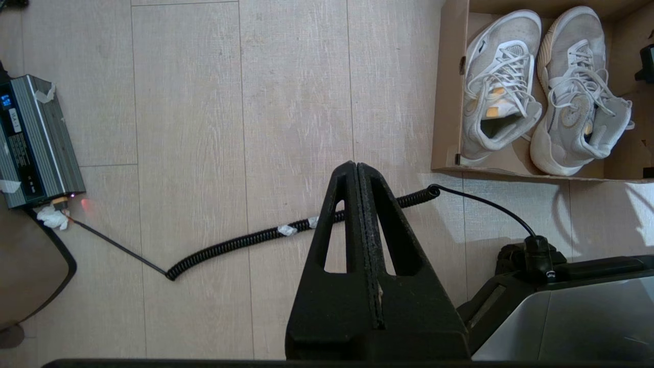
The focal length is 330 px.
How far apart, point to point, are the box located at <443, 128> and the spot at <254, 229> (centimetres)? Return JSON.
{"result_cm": 39.3}

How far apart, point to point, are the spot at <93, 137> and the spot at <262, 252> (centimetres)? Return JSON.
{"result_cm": 38.9}

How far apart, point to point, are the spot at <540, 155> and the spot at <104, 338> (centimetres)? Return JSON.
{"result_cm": 89.0}

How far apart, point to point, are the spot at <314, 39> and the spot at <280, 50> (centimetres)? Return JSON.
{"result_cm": 6.8}

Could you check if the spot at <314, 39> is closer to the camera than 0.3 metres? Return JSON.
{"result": false}

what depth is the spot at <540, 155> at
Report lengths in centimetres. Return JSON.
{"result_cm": 59.6}

